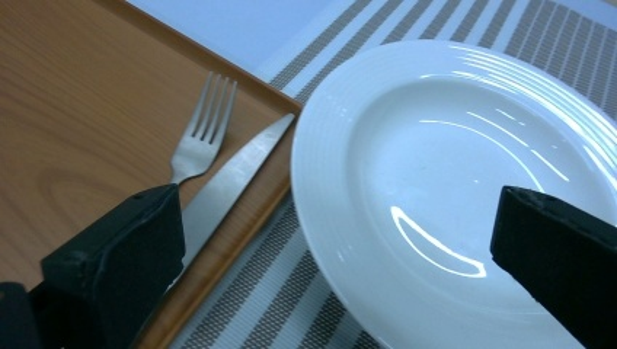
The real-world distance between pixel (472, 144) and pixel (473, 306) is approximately 0.11 meters.
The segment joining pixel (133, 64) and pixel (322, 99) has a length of 0.14 meters.
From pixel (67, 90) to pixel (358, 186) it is 0.20 meters.
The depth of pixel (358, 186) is 0.18 meters.
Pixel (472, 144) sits 0.21 meters from the camera.
